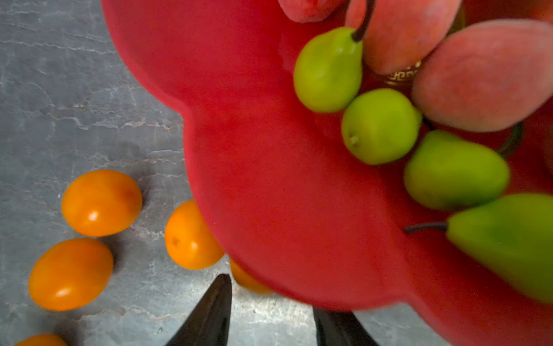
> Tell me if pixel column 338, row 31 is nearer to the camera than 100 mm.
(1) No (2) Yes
2
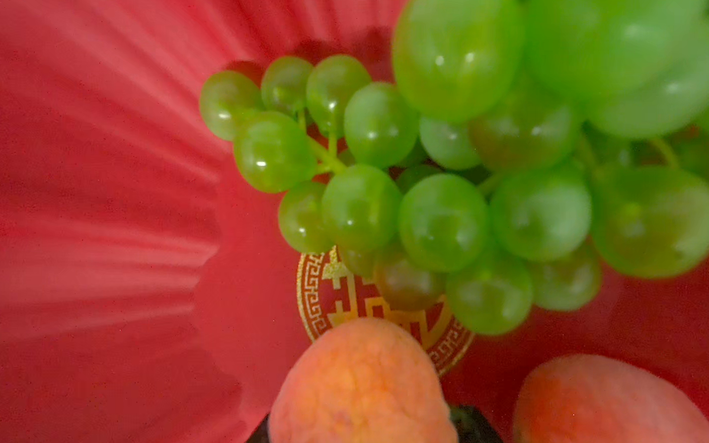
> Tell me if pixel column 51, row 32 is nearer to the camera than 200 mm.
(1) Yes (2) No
1
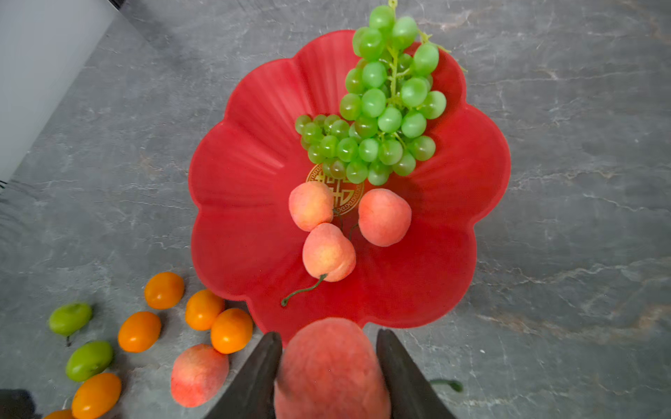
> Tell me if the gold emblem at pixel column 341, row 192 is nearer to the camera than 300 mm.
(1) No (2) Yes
2
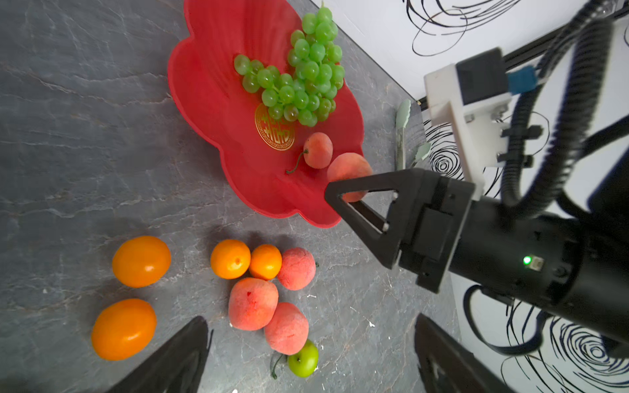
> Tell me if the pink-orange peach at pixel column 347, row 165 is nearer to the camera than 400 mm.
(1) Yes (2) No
1
